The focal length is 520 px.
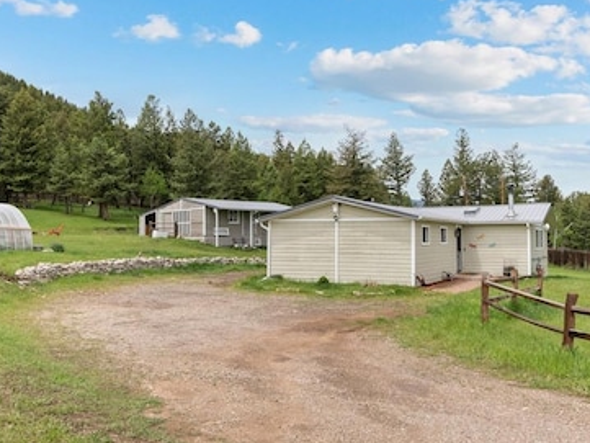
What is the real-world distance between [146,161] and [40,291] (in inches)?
1868

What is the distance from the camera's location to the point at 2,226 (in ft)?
76.2

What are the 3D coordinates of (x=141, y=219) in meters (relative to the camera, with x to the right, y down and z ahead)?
(-11.56, -0.09, 40.36)

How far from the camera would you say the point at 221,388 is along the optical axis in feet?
20.3

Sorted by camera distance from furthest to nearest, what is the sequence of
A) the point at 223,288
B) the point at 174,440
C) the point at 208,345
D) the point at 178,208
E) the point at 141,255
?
the point at 178,208, the point at 141,255, the point at 223,288, the point at 208,345, the point at 174,440

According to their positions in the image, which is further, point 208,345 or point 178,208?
point 178,208

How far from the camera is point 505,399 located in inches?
227

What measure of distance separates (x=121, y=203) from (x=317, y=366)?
5522 cm

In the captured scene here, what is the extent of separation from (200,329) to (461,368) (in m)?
5.15

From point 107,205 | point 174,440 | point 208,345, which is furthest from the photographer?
point 107,205

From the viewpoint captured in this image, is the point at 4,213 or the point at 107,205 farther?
the point at 107,205

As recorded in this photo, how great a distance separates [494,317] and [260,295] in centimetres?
770

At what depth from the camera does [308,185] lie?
53307mm

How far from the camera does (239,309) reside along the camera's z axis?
1288 cm

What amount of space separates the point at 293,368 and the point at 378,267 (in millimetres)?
11820

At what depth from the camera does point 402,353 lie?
27.0 feet

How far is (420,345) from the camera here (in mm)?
8725

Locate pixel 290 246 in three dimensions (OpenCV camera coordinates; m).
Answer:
(-0.15, 0.96, 20.09)

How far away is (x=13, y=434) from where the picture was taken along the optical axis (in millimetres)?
4327

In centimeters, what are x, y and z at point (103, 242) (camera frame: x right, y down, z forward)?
(-1079, 123, 3034)

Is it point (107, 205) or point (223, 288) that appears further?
point (107, 205)

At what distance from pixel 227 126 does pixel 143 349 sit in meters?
66.8

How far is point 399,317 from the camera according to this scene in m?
11.5
